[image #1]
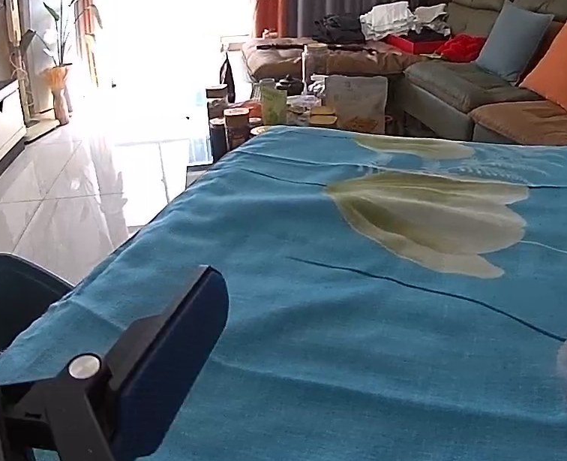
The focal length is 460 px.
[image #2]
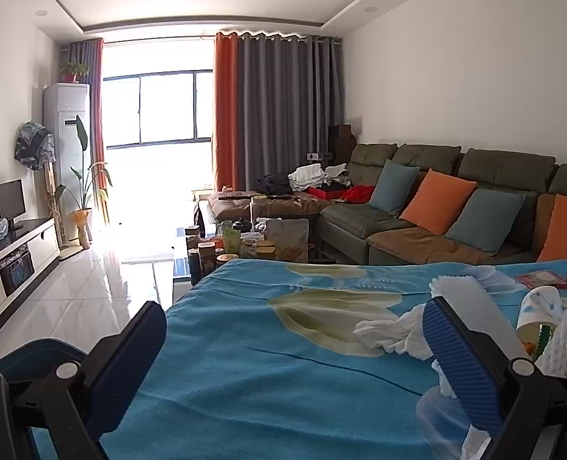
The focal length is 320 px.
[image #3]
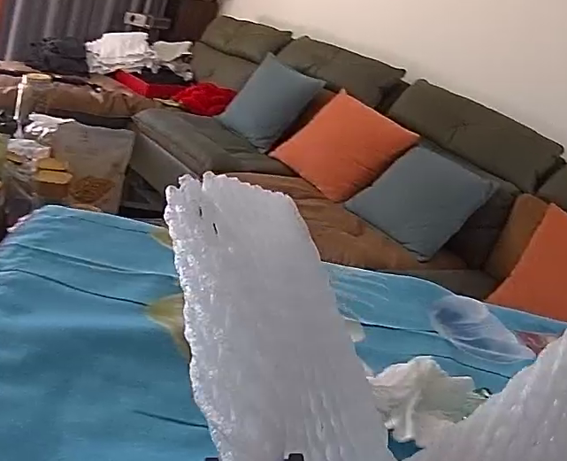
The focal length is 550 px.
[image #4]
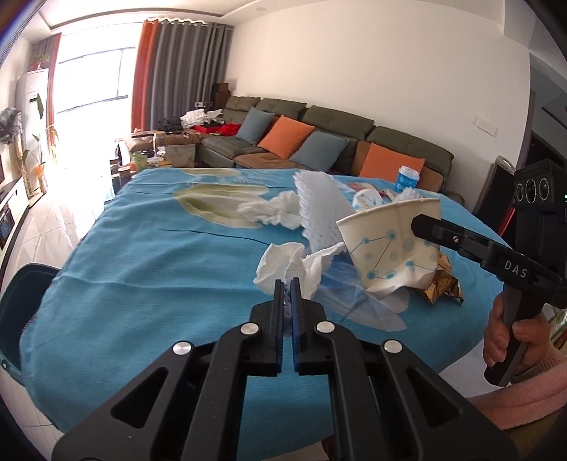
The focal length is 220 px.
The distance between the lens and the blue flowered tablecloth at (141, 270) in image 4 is 0.6 feet.
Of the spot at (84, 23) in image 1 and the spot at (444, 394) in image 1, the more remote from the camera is the spot at (84, 23) in image 1.
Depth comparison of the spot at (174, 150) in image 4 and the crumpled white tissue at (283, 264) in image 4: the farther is the spot at (174, 150) in image 4.
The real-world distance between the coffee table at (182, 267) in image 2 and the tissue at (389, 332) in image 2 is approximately 4.2 feet.
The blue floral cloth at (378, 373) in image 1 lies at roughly 0.7 feet from the camera.
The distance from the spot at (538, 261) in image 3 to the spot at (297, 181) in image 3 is 3.0 feet.
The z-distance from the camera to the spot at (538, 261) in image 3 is 4.8 feet.
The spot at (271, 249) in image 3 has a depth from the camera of 0.5 feet.
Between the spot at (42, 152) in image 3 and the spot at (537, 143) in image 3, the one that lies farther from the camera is the spot at (537, 143) in image 3.
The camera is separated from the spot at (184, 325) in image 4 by 0.5 feet.
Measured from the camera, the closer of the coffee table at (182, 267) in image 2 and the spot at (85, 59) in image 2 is the coffee table at (182, 267) in image 2.
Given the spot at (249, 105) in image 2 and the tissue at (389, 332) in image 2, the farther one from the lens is the spot at (249, 105) in image 2.
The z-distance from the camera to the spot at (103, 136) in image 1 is 8.8 feet.
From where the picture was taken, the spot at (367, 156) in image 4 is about 4.7 feet away.
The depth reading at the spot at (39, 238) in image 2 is 6.6 feet.
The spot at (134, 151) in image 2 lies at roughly 11.9 feet from the camera.
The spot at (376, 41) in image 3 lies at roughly 8.1 feet from the camera.
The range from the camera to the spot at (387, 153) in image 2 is 8.7 feet.
